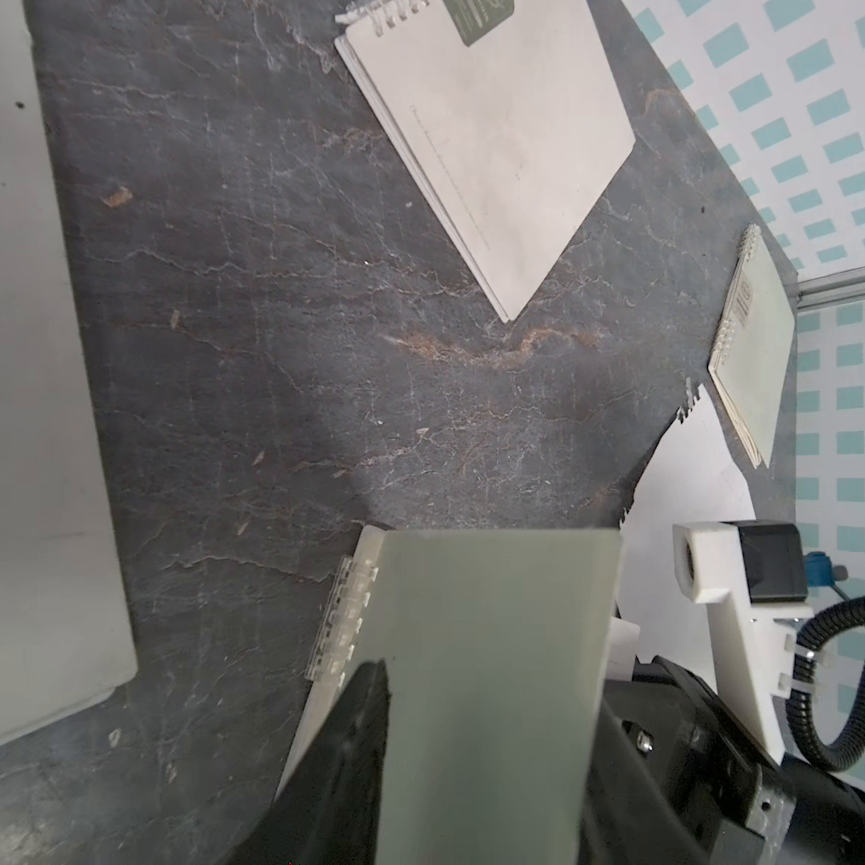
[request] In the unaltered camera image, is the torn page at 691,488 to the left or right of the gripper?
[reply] right
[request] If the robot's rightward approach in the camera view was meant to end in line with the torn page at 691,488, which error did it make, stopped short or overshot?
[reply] stopped short
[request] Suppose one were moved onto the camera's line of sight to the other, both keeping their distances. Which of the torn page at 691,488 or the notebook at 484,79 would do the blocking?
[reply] the notebook
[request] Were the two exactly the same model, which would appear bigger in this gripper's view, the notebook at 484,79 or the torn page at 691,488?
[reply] the notebook
